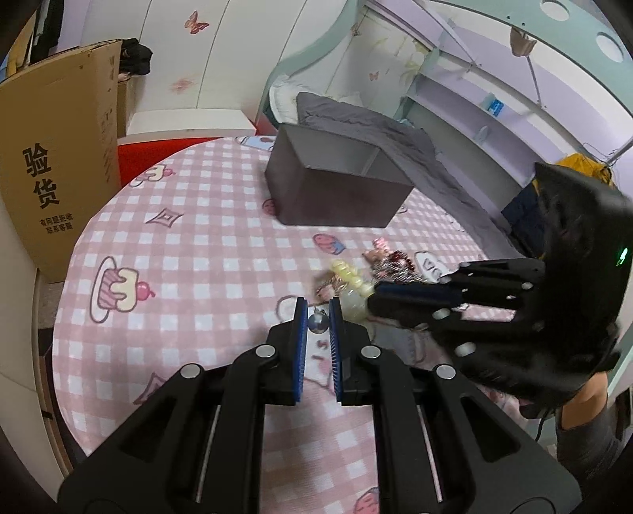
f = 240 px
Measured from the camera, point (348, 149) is 11.6 inches away.
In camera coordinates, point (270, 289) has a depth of 7.1 inches.
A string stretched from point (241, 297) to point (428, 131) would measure 78.0 inches.
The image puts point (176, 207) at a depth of 7.6 inches.
